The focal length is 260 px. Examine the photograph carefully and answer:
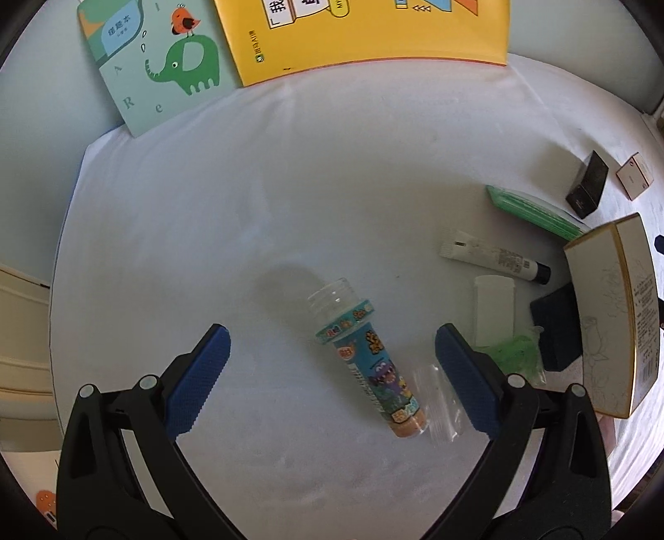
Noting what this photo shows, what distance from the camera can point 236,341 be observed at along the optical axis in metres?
0.13

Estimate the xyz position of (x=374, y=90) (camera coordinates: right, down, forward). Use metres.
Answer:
(0.036, -0.152, 0.179)

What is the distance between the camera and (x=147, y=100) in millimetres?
188

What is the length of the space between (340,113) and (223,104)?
0.13 metres

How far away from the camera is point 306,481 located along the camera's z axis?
0.10 m

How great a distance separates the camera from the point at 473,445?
0.315 feet

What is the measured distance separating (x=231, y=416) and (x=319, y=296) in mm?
85

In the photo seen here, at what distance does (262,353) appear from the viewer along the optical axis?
0.418ft

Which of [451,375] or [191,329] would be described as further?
[191,329]

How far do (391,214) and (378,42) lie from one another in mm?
199

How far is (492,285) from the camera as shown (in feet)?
0.40

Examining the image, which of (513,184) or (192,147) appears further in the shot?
(192,147)

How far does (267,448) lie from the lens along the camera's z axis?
11.0 centimetres

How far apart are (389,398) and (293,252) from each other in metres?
0.09

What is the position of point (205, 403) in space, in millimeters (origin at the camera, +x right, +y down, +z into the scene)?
(-73, 78, 122)

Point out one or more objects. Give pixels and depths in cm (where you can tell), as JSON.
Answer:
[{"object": "cartoon tube", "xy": [367, 366], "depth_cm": 10.8}, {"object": "wrinkled white cloth", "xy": [290, 187], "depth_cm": 15.6}, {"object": "teal elephant book", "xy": [157, 66]}]

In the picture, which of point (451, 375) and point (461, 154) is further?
point (461, 154)

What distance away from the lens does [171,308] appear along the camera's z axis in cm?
14.2
